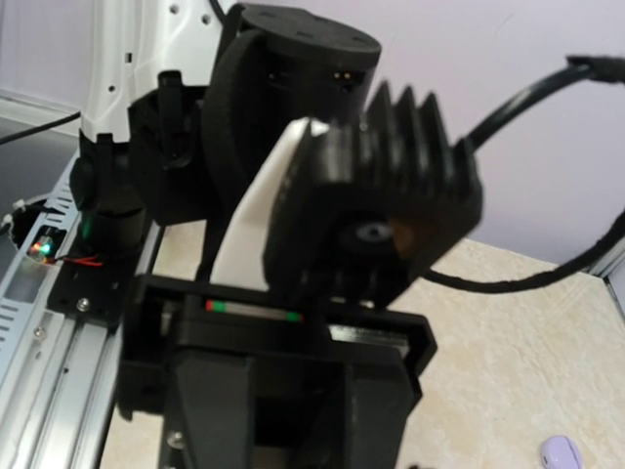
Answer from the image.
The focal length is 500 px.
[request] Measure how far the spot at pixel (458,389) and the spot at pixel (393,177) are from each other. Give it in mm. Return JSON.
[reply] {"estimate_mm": 494}
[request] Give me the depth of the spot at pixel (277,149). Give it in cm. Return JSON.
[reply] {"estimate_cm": 11.2}
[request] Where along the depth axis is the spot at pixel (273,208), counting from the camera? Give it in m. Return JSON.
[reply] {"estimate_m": 0.112}
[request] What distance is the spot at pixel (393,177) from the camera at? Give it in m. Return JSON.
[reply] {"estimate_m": 0.080}
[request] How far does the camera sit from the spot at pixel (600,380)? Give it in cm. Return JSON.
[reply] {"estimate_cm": 60.3}
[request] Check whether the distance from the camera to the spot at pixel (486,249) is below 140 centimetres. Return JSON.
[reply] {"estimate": true}
